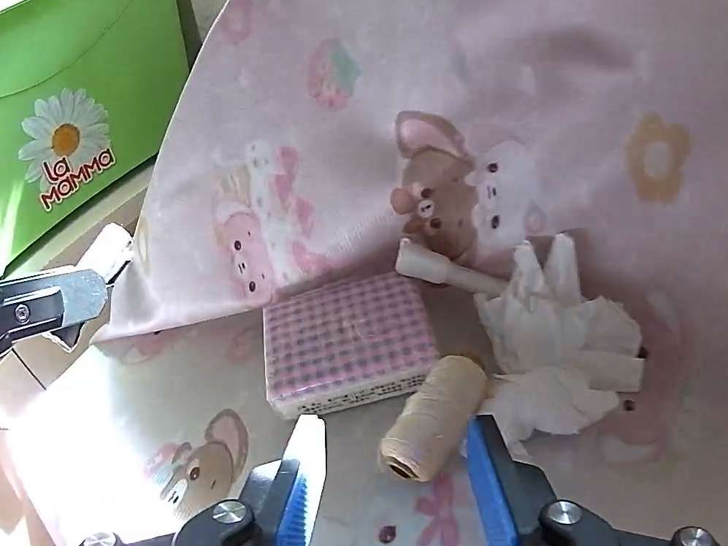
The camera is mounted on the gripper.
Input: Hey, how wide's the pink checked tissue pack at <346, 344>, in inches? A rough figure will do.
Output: approx. 3 in
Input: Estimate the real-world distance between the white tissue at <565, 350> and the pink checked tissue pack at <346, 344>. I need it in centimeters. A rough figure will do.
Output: approx. 9 cm
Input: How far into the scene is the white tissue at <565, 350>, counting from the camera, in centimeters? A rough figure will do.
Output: approx. 17 cm
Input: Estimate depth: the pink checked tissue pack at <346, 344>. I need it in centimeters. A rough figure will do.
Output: approx. 18 cm
